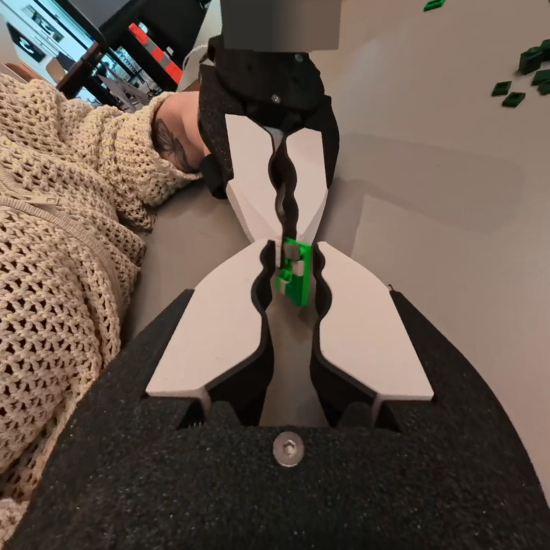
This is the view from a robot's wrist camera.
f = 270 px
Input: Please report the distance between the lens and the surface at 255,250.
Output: Roughly 0.12 meters.
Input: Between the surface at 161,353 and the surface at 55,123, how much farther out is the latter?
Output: Roughly 0.23 meters.
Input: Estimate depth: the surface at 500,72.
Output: Roughly 0.16 meters.
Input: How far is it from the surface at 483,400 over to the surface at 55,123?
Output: Roughly 0.42 meters.
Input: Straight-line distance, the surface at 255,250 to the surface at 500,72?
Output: Roughly 0.20 meters.
